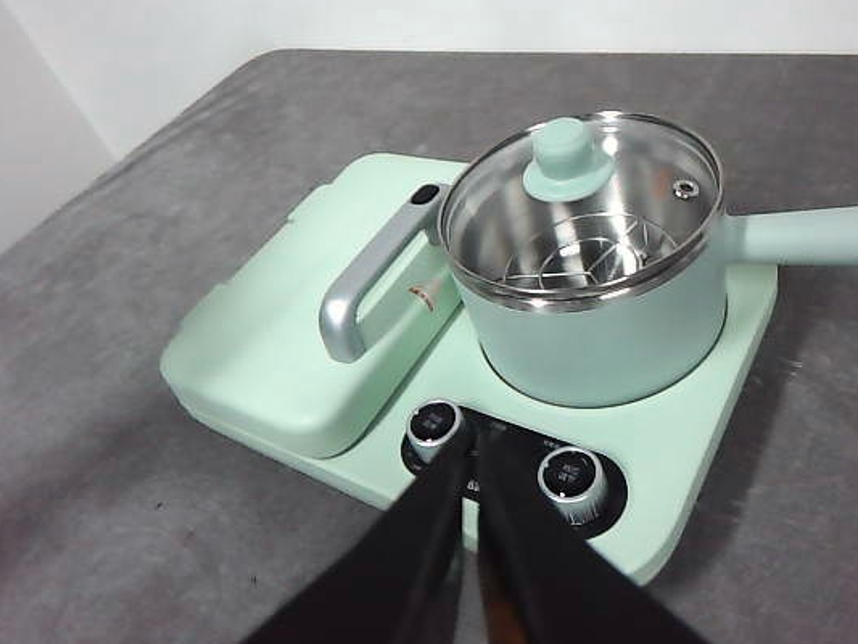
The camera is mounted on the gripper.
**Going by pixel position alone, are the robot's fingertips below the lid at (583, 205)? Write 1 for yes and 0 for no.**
1

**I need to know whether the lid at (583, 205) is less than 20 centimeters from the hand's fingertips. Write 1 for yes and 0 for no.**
0

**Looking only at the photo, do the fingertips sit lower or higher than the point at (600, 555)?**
higher

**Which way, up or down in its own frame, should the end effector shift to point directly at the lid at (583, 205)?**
down

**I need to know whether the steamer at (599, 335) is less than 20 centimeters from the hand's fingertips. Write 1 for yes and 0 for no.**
0

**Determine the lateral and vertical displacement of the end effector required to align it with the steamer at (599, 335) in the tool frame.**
6.7 centimeters to the right, 8.2 centimeters down

